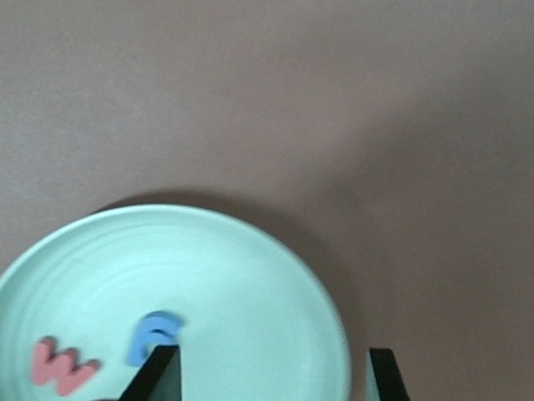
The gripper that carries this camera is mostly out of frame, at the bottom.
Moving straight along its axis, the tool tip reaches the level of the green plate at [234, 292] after 0.14m.
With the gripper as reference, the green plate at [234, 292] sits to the left.
